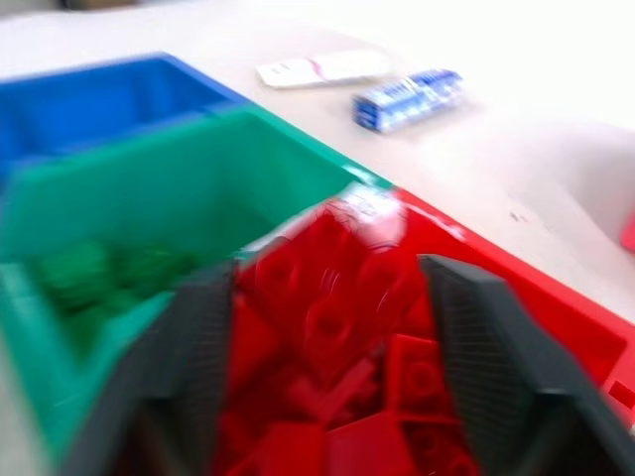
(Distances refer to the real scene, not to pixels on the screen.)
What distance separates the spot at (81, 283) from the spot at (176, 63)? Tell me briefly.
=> About 20.6 cm, straight-line.
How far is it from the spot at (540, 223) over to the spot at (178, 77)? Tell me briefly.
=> Looks like 30.9 cm.
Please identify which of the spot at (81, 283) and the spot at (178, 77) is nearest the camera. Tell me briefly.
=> That would be the spot at (81, 283).
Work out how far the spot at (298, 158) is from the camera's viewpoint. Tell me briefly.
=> The spot at (298, 158) sits about 24.1 cm away.
